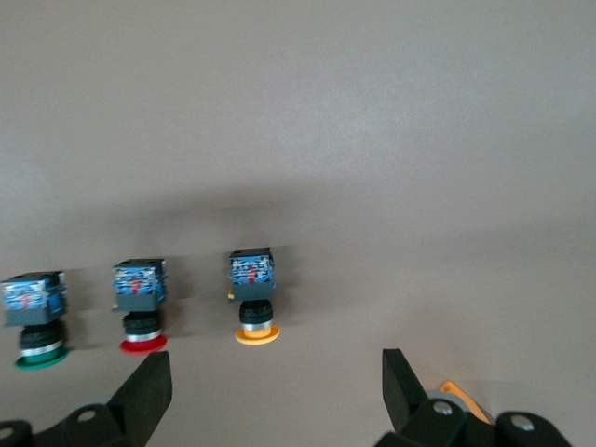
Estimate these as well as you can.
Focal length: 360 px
Suppose someone at the camera is told the red button seen at x=140, y=307 is leftward of the yellow button seen at x=254, y=298. Were they told the truth?
=> yes
When shrinking the frame from the right edge only, which survives the crop longest, the red button seen at x=140, y=307 or the yellow button seen at x=254, y=298?
=> the red button
